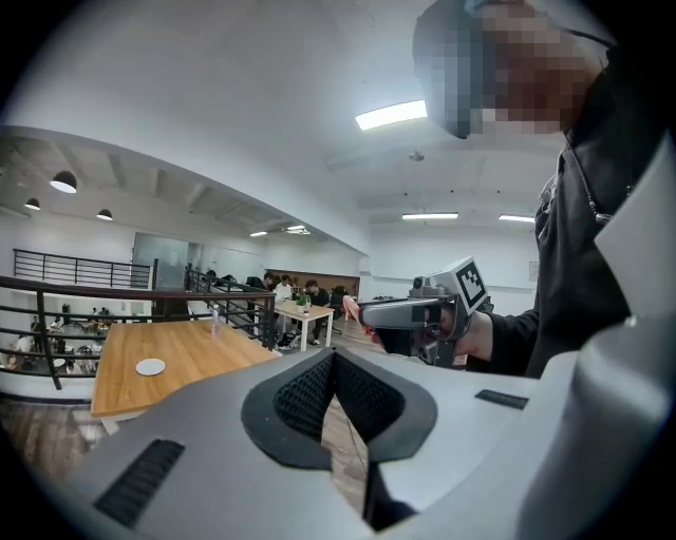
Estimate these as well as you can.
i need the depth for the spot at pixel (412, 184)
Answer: Roughly 2.686m.
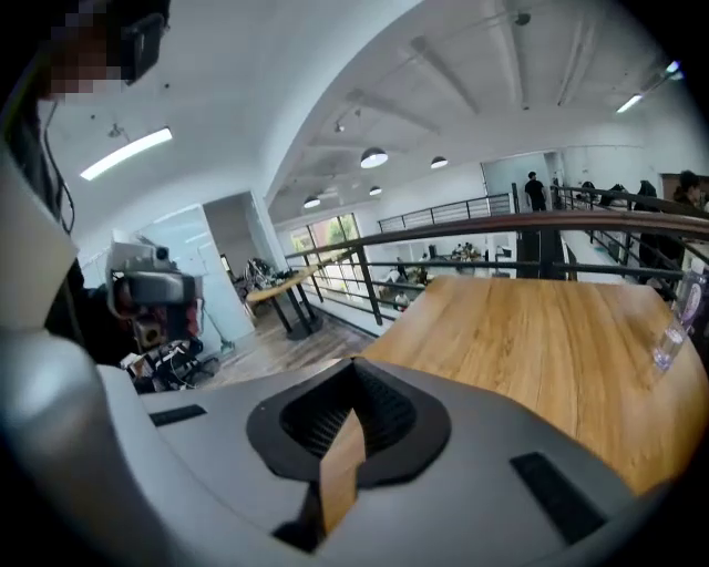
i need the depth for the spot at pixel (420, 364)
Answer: Roughly 0.359m.
